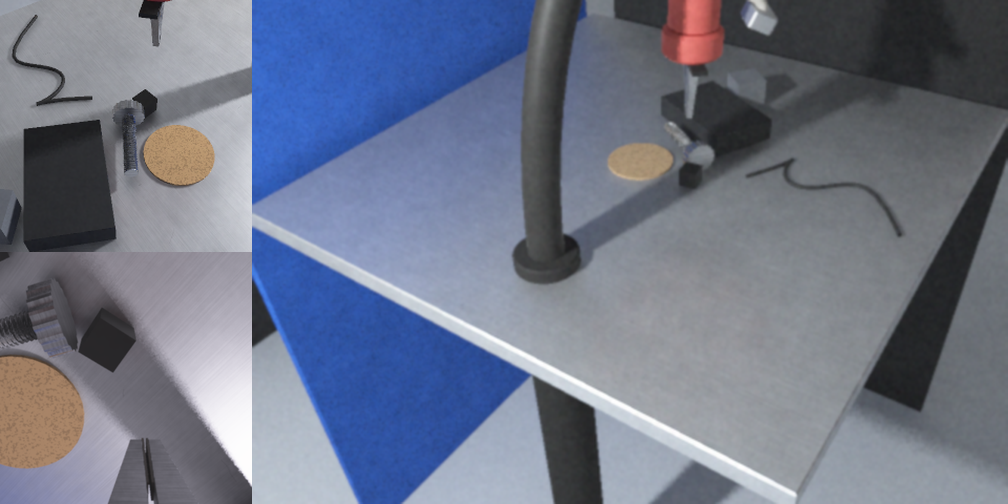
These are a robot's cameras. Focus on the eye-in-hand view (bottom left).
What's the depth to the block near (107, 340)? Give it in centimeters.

22.5 cm

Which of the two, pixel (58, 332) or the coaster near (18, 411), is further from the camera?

The coaster near (18, 411)

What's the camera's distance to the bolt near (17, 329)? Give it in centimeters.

21.5 cm

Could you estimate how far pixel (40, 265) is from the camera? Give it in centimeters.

22.9 cm

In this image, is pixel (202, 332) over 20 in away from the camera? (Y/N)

N

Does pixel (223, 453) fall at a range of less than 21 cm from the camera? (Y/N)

N

